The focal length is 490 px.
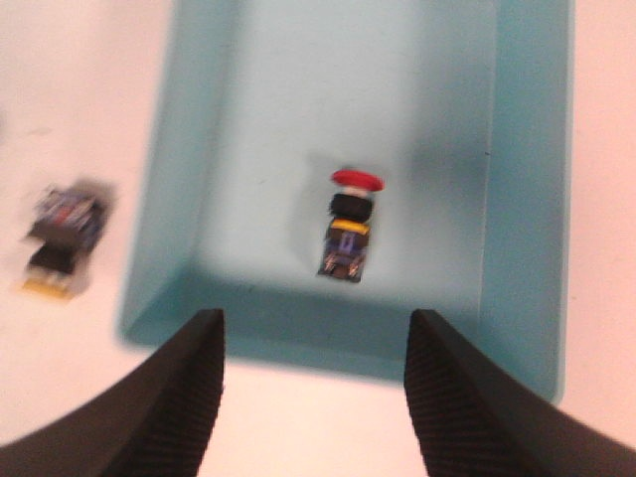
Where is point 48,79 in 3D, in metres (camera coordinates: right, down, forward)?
(-0.207, -0.114, 0.384)

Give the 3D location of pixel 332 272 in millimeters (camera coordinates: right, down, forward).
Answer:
(12, 31, 330)

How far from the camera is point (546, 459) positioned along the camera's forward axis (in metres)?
0.060

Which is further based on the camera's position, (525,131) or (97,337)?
(97,337)

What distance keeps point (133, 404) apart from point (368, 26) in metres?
0.375

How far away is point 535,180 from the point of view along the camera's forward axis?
30.9cm

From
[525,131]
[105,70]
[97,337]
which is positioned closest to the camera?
[525,131]

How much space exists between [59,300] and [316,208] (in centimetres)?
19.9

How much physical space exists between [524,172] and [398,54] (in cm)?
14.0

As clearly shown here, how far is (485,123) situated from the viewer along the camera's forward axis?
383mm

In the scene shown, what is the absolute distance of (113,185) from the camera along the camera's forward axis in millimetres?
373

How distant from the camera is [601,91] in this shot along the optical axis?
39.8 cm

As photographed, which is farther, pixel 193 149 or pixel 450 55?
pixel 450 55

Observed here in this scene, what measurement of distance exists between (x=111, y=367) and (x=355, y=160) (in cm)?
23.4

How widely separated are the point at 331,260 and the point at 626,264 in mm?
232

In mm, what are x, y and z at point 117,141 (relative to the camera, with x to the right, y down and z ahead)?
(-151, -66, 378)

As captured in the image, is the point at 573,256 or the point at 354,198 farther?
the point at 573,256

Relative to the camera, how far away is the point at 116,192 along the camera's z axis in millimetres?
372

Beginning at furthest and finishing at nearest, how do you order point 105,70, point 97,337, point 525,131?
point 105,70 → point 97,337 → point 525,131

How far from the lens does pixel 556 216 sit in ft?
0.920

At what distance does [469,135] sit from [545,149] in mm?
86

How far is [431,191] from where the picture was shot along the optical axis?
1.228 ft

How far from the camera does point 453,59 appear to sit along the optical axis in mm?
389
